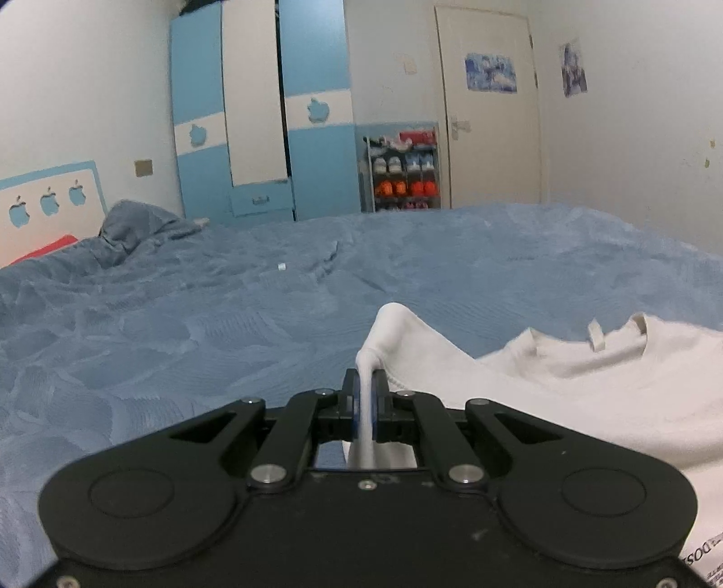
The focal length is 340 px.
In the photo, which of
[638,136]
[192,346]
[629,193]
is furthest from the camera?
[629,193]

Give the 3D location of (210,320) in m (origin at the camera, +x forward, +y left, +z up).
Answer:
(0.476, 0.256, -0.040)

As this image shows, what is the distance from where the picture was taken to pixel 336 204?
6.642ft

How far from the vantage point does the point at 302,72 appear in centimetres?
168.2

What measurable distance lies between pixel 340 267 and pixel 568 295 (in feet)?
1.381

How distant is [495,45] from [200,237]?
2.624 meters

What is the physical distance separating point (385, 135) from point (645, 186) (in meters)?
1.808

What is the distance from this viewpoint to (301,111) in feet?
5.846

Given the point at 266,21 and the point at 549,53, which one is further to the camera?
the point at 549,53

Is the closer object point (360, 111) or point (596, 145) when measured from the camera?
point (596, 145)

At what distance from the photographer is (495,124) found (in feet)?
7.696

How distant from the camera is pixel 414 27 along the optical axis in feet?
6.668

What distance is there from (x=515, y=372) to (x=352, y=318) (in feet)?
0.764

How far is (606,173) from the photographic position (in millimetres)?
1748

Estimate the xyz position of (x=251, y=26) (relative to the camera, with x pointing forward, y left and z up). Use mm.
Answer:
(1509, 779, 1663)

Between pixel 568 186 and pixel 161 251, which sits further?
pixel 568 186

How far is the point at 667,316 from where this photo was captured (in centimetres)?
33.2

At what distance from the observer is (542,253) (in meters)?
0.617

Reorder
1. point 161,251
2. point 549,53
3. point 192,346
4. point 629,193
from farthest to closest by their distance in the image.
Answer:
1. point 549,53
2. point 629,193
3. point 161,251
4. point 192,346

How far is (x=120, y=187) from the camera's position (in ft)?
4.448

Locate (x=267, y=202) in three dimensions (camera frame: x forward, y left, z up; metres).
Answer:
(1.981, 0.682, 0.574)

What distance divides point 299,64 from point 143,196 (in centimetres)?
120.9

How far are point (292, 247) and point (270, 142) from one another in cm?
136.5
